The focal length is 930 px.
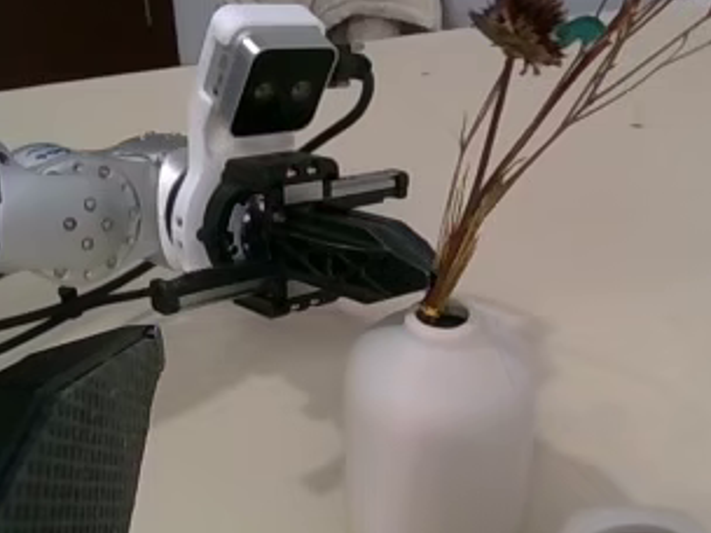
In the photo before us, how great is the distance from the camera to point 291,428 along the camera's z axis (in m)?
0.413

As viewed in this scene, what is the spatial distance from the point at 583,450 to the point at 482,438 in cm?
10.9

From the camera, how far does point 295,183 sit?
0.369 m

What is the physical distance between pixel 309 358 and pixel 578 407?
13.1 cm

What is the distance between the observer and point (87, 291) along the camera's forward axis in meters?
0.456

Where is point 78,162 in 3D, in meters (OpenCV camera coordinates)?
(-0.113, -0.043, 0.386)

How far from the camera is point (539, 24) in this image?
0.240 meters

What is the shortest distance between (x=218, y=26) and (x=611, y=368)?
0.247m

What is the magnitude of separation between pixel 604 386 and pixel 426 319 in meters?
0.149

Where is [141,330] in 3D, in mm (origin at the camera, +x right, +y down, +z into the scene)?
(-22, 7, 97)

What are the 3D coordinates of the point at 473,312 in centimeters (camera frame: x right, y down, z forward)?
(4.3, 1.6, 32.9)

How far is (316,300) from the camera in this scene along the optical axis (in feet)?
1.229

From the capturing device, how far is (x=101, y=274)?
0.404 meters

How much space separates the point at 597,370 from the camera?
1.464 feet

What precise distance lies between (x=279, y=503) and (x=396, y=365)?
0.096 m

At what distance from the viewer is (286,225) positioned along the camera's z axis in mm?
357

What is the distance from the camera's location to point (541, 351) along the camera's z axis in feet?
1.504

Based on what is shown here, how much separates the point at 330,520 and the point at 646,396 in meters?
0.166
